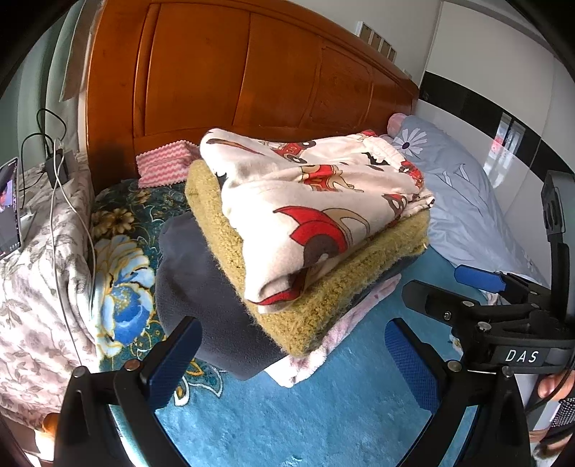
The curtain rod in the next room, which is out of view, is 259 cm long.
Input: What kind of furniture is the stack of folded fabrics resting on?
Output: The stack is resting on a bed.
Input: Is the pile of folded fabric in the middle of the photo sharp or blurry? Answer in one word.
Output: Sharp
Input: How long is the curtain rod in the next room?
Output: 259 cm
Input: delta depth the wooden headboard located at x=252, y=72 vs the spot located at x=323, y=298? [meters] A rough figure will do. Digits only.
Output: 0.40
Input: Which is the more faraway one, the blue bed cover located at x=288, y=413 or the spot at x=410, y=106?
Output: spot at x=410, y=106
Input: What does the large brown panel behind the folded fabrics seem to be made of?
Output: It seems to be made of polished wood.
